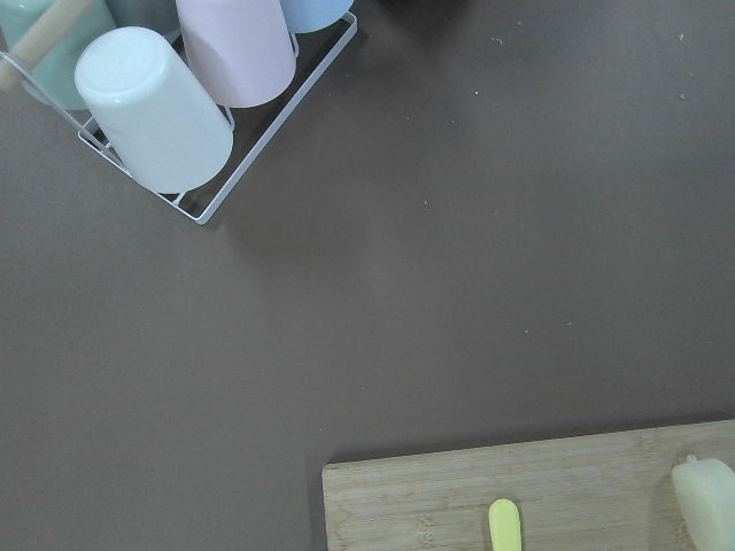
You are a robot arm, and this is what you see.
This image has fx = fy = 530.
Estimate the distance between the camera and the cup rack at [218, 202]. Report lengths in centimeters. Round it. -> 45 cm.
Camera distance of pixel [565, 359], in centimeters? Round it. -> 43 cm.
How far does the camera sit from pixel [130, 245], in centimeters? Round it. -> 44 cm.
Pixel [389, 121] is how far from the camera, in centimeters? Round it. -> 46 cm.
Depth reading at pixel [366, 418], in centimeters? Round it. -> 42 cm.
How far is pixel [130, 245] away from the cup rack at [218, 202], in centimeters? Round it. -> 8 cm.
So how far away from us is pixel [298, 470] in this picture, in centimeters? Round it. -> 41 cm.
